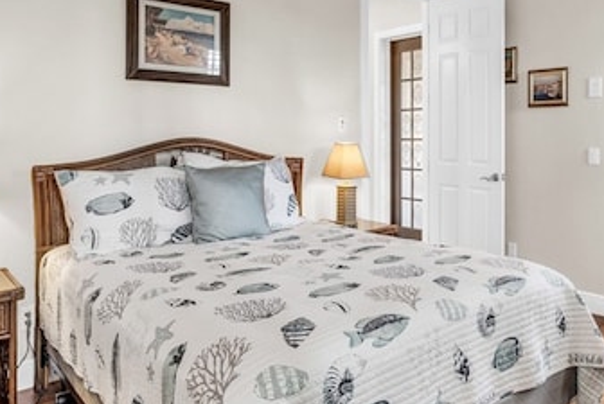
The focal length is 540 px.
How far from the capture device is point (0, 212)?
2.85 metres

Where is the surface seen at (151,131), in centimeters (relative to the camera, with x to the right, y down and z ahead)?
(-83, -41, 323)

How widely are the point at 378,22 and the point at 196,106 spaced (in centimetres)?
319

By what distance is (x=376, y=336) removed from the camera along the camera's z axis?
1.55 m

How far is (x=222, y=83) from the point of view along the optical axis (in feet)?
11.2

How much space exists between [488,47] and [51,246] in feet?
10.0

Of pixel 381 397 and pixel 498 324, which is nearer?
pixel 381 397

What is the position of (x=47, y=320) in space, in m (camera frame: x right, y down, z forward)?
(-1.14, 0.52, 2.79)

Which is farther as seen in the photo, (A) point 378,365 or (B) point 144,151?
(B) point 144,151

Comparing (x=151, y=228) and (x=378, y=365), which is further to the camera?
(x=151, y=228)

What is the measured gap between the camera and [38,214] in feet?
9.56

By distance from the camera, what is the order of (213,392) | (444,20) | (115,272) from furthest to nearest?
(444,20), (115,272), (213,392)

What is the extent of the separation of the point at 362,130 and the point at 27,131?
220 centimetres

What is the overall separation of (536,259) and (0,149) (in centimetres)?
341

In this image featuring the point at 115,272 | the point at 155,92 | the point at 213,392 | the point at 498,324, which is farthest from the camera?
the point at 155,92

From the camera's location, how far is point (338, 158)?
372cm

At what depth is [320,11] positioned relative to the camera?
383 centimetres

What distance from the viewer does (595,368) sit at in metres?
2.04

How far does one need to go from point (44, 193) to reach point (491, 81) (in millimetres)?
2921

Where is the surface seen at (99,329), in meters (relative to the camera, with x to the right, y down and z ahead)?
(-0.67, 0.42, 2.04)

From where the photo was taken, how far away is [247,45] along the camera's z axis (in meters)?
3.52

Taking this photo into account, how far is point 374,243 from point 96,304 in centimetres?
118

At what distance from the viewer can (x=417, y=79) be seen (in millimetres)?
5687
